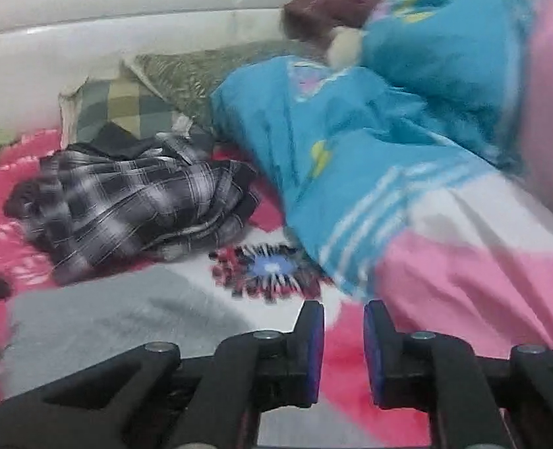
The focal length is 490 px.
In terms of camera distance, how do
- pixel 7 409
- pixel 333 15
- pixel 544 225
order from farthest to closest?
pixel 333 15 > pixel 544 225 > pixel 7 409

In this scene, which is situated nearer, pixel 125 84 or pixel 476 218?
pixel 476 218

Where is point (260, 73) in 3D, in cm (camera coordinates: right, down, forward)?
(-2.8, -23.2, 73.8)

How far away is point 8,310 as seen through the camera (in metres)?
0.39

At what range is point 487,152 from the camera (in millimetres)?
586

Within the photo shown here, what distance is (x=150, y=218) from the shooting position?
1.665 ft

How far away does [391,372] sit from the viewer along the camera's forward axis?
0.09 m

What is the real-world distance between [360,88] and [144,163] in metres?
0.33

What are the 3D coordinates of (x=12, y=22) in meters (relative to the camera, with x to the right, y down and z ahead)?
(-0.514, -0.369, 0.784)

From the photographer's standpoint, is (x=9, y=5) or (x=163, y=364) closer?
(x=163, y=364)

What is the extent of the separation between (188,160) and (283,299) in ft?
0.86

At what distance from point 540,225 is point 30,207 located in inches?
22.20

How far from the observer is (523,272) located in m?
0.34

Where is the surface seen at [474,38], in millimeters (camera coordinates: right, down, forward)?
(266, -254, 600)

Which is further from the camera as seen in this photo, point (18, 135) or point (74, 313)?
point (18, 135)

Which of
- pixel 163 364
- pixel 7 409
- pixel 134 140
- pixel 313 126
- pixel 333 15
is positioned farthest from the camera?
pixel 333 15

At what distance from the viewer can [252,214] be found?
0.56 m

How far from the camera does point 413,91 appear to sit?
0.69m

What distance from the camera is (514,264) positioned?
0.35 meters

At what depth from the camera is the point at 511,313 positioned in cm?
34.4

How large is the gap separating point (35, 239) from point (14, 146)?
0.33 m

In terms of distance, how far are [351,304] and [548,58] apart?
11.52 inches

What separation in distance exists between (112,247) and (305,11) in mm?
734
